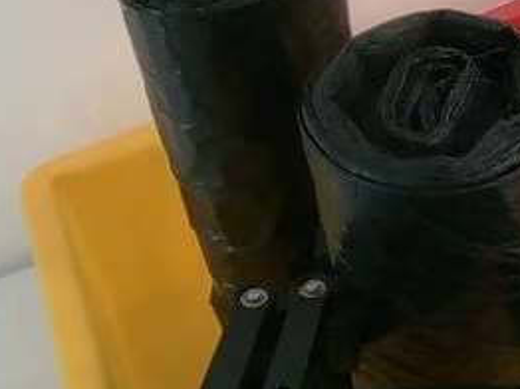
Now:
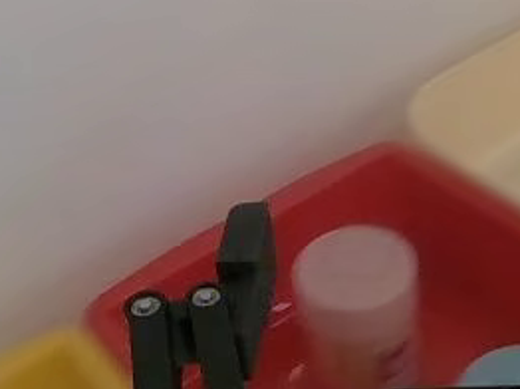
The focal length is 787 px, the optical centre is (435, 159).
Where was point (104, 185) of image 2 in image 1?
out of view
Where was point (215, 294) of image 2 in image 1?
on the gripper
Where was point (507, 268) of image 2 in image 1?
out of view
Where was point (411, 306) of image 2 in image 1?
out of view
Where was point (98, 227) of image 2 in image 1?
out of view
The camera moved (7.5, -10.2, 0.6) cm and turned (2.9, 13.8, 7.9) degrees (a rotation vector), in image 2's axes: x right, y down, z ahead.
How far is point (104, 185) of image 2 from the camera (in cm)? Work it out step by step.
Match in image 1: out of view, so can't triangulate
Depth ≈ 36.1 cm
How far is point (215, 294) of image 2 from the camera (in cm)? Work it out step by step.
Match in image 1: it moves with the camera, so can't triangulate
Depth ≈ 14.7 cm
